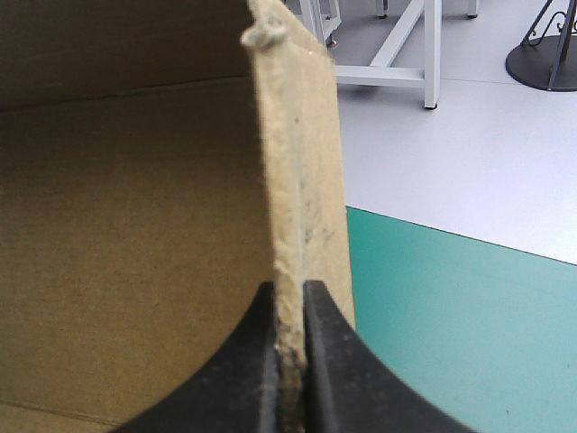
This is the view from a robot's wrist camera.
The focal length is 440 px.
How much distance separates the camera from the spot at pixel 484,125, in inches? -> Roughly 70.8 inches
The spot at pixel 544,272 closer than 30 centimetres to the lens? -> No
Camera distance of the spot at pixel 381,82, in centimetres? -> Roughly 210.4 centimetres
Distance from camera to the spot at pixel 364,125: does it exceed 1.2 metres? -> Yes
